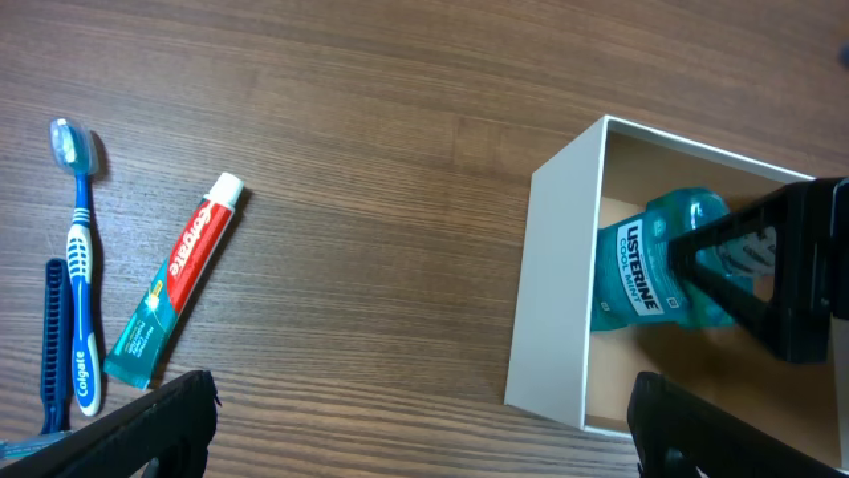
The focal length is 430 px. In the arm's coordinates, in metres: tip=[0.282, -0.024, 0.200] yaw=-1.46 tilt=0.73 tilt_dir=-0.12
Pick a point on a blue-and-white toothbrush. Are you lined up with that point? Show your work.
Blue-and-white toothbrush: pixel (74, 153)
Spot straight below the gripper: (360, 364)
Offset right in the picture ~ -0.191 m
Offset up in the picture ~ 0.131 m
Picture right, in the arm's axes = (cos(yaw), sin(yaw)) = (cos(-1.46), sin(-1.46)) = (0.111, -0.994)
Picture up, in the arm's axes = (-sin(yaw), cos(yaw)) = (0.994, 0.111)
Move = offset right * picture right + offset up * picture up = -0.191 * (0.111, -0.994) + 0.131 * (0.994, 0.111) = (0.109, 0.204) m
New position = tip + move = (0.282, -0.024) + (0.109, 0.204) = (0.391, 0.180) m
Length of the move = sqrt(0.109**2 + 0.204**2) = 0.231 m
Lined up (within 0.02 m)? 0.231 >= 0.02, so no
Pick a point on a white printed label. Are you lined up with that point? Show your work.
White printed label: pixel (629, 234)
Spot straight below the gripper: (360, 364)
Offset right in the picture ~ 0.152 m
Offset up in the picture ~ 0.079 m
Picture right, in the arm's axes = (cos(yaw), sin(yaw)) = (cos(-1.46), sin(-1.46)) = (0.111, -0.994)
Picture up, in the arm's axes = (-sin(yaw), cos(yaw)) = (0.994, 0.111)
Move = offset right * picture right + offset up * picture up = 0.152 * (0.111, -0.994) + 0.079 * (0.994, 0.111) = (0.095, -0.142) m
New position = tip + move = (0.282, -0.024) + (0.095, -0.142) = (0.377, -0.166) m
Length of the move = sqrt(0.095**2 + (-0.142)**2) = 0.171 m
Lined up (within 0.02 m)? 0.171 >= 0.02, so no
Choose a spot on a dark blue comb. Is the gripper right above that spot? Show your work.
Dark blue comb: pixel (57, 280)
Spot straight below the gripper: (360, 364)
Offset right in the picture ~ -0.190 m
Offset up in the picture ~ 0.049 m
Picture right, in the arm's axes = (cos(yaw), sin(yaw)) = (cos(-1.46), sin(-1.46)) = (0.111, -0.994)
Picture up, in the arm's axes = (-sin(yaw), cos(yaw)) = (0.994, 0.111)
Move = offset right * picture right + offset up * picture up = -0.190 * (0.111, -0.994) + 0.049 * (0.994, 0.111) = (0.028, 0.194) m
New position = tip + move = (0.282, -0.024) + (0.028, 0.194) = (0.310, 0.170) m
Length of the move = sqrt(0.028**2 + 0.194**2) = 0.196 m
Lined up (within 0.02 m)? 0.196 >= 0.02, so no
